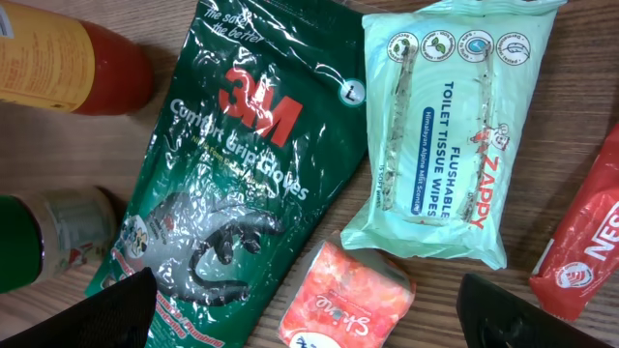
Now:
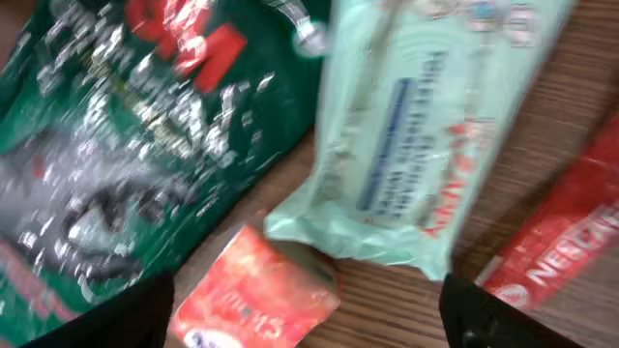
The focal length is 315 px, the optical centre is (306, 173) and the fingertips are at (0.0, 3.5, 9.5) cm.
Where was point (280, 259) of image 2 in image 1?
[357, 266]
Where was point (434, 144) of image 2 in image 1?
[462, 152]
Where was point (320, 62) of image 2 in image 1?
[364, 106]
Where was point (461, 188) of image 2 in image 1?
[493, 183]
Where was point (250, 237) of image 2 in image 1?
[330, 250]
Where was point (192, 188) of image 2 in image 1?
[280, 221]
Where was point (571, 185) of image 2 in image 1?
[605, 163]
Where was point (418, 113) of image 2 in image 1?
[444, 131]
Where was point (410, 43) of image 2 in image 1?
[426, 82]
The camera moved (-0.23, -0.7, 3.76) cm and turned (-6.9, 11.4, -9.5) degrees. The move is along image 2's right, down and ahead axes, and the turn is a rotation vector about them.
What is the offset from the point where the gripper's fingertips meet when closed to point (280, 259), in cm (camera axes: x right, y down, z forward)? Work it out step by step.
Match in image 1: (357, 266)
Lens distortion: small
Corrected for the turn = (357, 266) rotated by (6.9, -11.4, 9.5) degrees = (281, 227)
Shift in y = 227 − 259 = -32 px
Pixels from centre = 227 − 173 = 54 px
Depth = (focal length × move down − pixels from centre × move ahead) ÷ shift = (315 × (-0.7) − 54 × 3.76) ÷ (-32) = (-220.5 − 203.04) ÷ (-32) = -423.54 ÷ (-32) = 13.2 cm
Right of the camera = (x − centre x) × depth ÷ focal length = (280 − 306) × 13.2 ÷ 315 = -1.1 cm
Down from the camera = (y − centre y) × depth ÷ focal length = (259 − 173) × 13.2 ÷ 315 = 3.6 cm
From the fingertips = (right, down, depth) − fingertips = (-1.1, 3.6, 13.2) − (0.0, 3.5, 9.5) = (-1.1, 0.1, 3.7) cm
Between the fingers? no
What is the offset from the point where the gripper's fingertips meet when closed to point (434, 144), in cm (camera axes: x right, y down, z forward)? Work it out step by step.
Match in image 1: (462, 152)
Lens distortion: small
Corrected for the turn = (462, 152) rotated by (6.9, -11.4, 9.5) degrees = (396, 136)
Shift in x = 396 − 434 = -38 px
Pixels from centre = 396 − 306 = 90 px
Depth = (focal length × move right − pixels from centre × move ahead) ÷ shift = (315 × (-0.23) − 90 × 3.76) ÷ (-38) = (-72.45 − 338.4) ÷ (-38) = -410.85 ÷ (-38) = 10.8 cm
Right of the camera = (x − centre x) × depth ÷ focal length = (434 − 306) × 10.8 ÷ 315 = 4.4 cm
Down from the camera = (y − centre y) × depth ÷ focal length = (144 − 173) × 10.8 ÷ 315 = -1.0 cm
From the fingertips = (right, down, depth) − fingertips = (4.4, -1.0, 10.8) − (0.0, 3.5, 9.5) = (4.4, -4.5, 1.3) cm
Between the fingers? no
